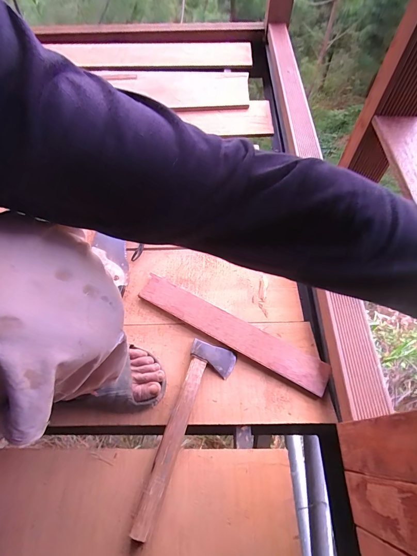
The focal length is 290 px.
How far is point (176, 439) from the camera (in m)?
0.49
